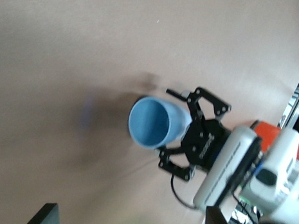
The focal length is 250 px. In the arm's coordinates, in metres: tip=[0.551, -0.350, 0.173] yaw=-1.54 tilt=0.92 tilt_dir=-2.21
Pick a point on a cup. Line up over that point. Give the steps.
Cup: pixel (155, 122)
Spot straight below the gripper: (15, 118)
Error right in the image ~ 0.210 m
Error up in the image ~ -0.106 m
Image right, in the arm's axes = (cos(yaw), sin(yaw)) = (cos(-1.54), sin(-1.54)) = (0.031, -1.000)
Image up, in the arm's axes = (-sin(yaw), cos(yaw)) = (1.000, 0.031)
Move = error right * image right + error up * image up = 0.210 * (0.031, -1.000) + (-0.106) * (1.000, 0.031) = (-0.099, -0.213) m
Target = tip + move = (0.551, -0.350) + (-0.099, -0.213) = (0.452, -0.563) m
Distance to move = sqrt((-0.099)**2 + (-0.213)**2) = 0.235 m
Lined up before moving (within 0.02 m)? 0.235 >= 0.02, so no
